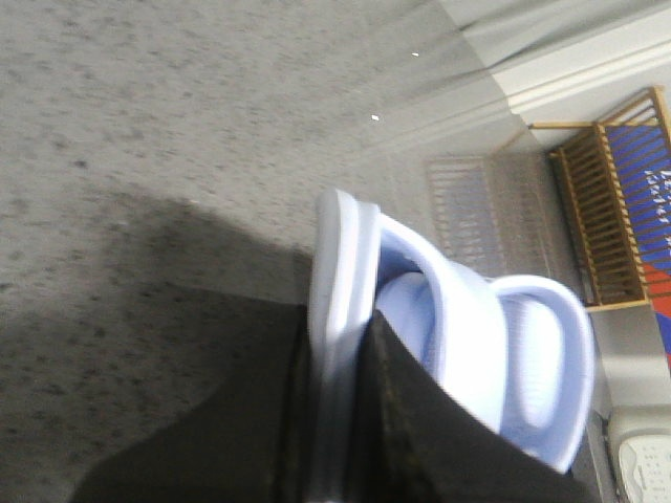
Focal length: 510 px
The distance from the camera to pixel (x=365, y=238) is 122 millimetres.
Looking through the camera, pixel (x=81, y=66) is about 175 millimetres away.
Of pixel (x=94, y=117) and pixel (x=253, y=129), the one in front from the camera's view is pixel (x=94, y=117).
